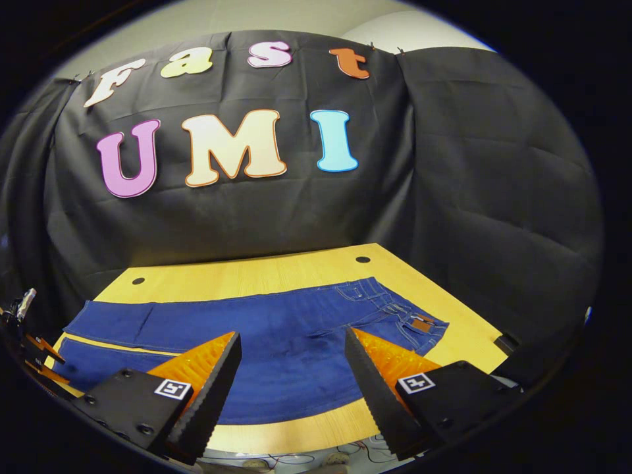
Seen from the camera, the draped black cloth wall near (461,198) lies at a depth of 74.7 cm.
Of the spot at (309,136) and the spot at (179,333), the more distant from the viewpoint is the spot at (309,136).
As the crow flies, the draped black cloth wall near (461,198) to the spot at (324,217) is 62.1 cm.
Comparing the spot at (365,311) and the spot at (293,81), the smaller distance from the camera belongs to the spot at (365,311).
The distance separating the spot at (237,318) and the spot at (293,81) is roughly 101.6 cm.
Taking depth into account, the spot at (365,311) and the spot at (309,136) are 75.0 cm apart.
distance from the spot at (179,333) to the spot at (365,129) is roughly 106.7 cm
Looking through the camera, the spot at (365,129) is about 84.3 cm away.
